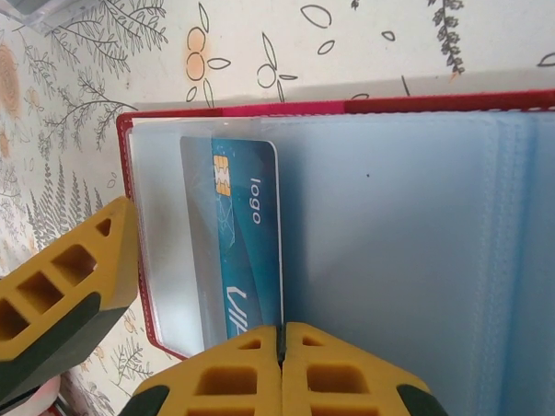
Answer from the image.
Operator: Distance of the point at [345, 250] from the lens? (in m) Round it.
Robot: Roughly 0.09 meters from the viewpoint.
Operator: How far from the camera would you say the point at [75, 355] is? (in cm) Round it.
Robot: Close to 12 centimeters.
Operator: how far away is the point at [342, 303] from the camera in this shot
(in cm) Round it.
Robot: The camera is 9 centimeters from the point at [342, 303].
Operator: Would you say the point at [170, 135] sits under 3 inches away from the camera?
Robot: No.
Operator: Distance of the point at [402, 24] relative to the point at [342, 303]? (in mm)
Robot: I'd say 67 millimeters.
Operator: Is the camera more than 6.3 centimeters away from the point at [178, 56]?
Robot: Yes.
